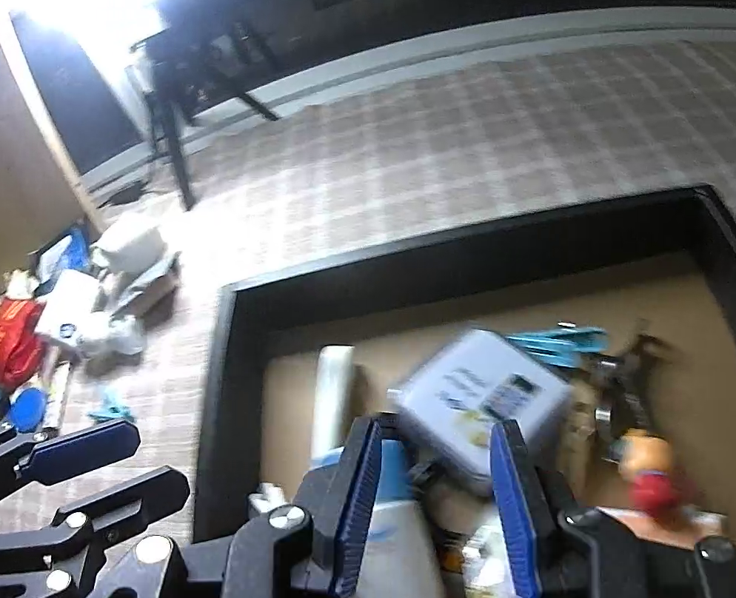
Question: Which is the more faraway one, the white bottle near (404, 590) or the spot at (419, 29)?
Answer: spot at (419, 29)

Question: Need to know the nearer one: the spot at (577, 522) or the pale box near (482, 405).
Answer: spot at (577, 522)

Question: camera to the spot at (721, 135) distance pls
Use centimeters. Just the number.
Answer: 29.1

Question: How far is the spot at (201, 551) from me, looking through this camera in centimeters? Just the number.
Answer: 7.3

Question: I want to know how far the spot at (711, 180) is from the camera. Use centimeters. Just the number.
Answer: 26.8

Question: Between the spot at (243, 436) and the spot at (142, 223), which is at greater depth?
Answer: spot at (142, 223)

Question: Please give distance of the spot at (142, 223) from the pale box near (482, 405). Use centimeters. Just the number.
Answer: 36.0

